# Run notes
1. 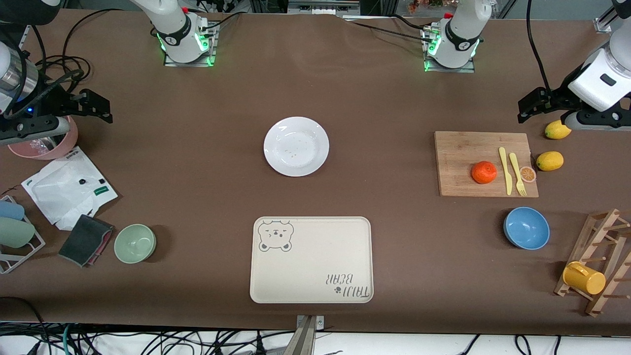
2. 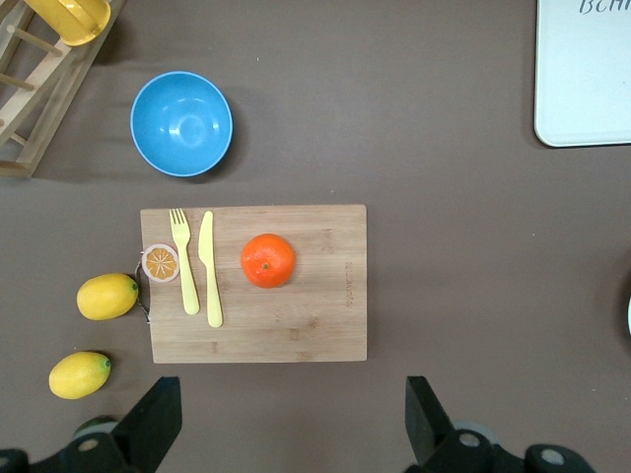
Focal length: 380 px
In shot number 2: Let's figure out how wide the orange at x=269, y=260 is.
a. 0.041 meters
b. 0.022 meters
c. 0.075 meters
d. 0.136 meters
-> c. 0.075 meters
